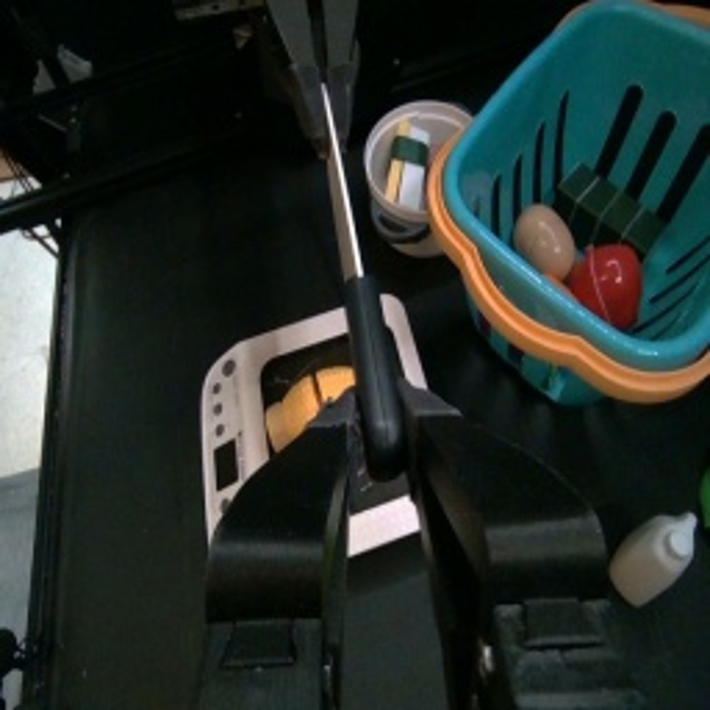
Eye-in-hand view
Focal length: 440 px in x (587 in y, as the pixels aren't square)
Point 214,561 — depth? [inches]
2.8 inches
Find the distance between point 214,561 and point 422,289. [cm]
34.6 centimetres
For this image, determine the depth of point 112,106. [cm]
57.2 centimetres
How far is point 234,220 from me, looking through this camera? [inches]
18.1 inches
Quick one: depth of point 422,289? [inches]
15.8 inches
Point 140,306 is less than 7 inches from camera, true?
No
